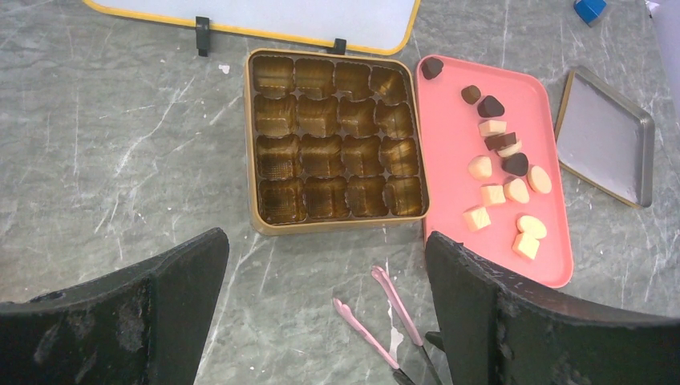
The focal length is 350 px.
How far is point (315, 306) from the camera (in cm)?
36.0
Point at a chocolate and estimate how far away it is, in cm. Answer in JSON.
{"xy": [516, 164], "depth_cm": 45.6}
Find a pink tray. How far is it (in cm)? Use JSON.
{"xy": [451, 142], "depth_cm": 45.4}
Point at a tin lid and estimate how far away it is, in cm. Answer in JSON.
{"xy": [371, 23], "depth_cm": 39.7}
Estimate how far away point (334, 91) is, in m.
0.373
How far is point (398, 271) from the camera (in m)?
0.395
